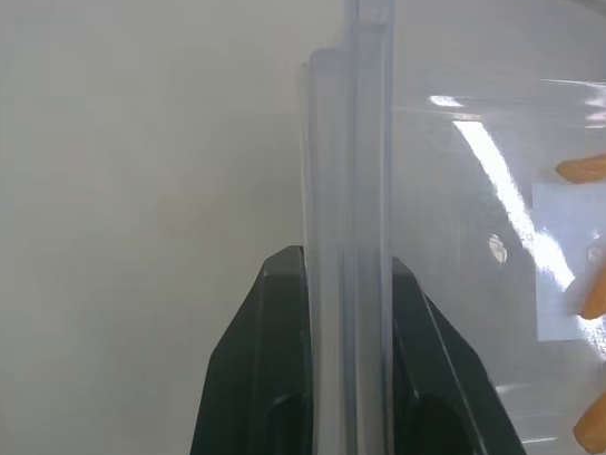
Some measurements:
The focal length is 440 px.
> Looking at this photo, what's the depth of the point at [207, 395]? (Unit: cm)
6.2 cm
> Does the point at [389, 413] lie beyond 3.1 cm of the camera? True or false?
True
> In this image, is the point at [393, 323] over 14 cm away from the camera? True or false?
False
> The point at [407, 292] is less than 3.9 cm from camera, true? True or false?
False
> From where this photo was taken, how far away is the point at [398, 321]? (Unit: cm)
7.0 cm
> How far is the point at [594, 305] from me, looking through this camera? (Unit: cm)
13.4 cm
